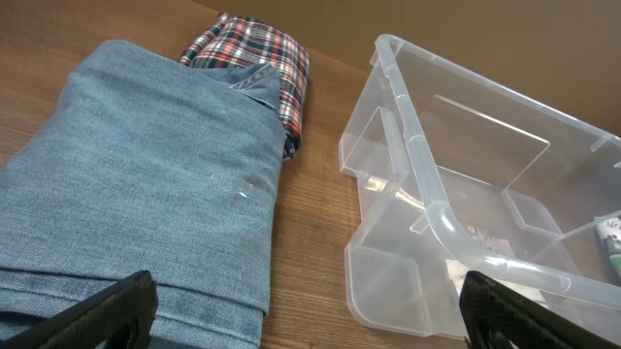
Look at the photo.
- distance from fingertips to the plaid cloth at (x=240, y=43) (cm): 34.7
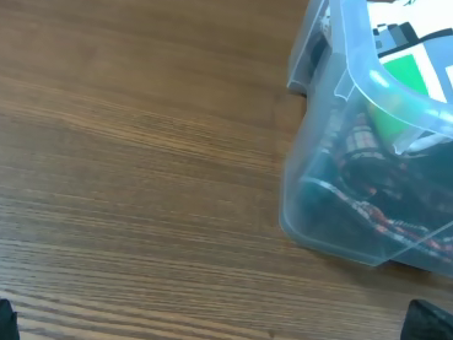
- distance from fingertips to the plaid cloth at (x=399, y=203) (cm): 16.0
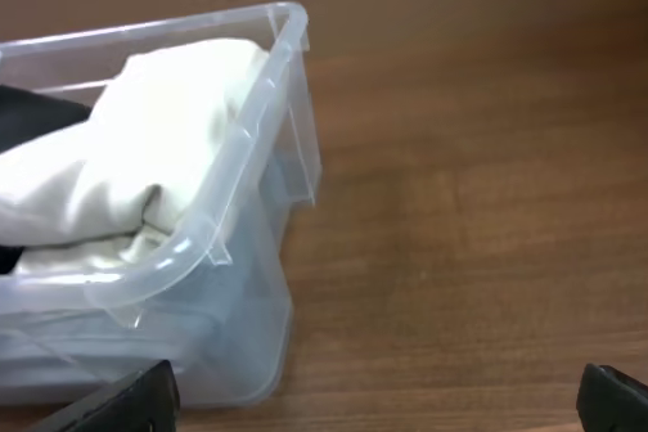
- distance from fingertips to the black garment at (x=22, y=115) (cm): 34.4
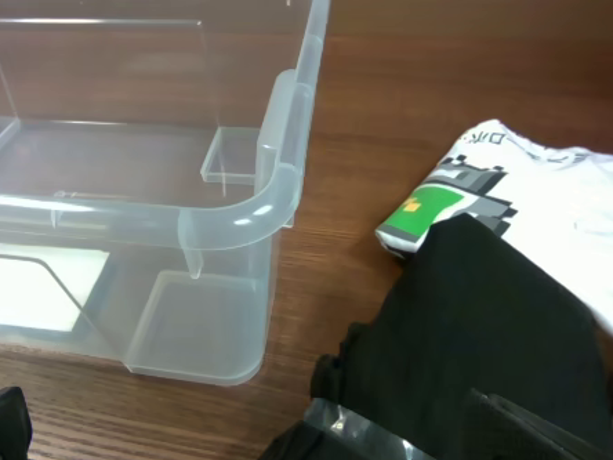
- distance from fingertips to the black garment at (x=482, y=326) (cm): 13.2
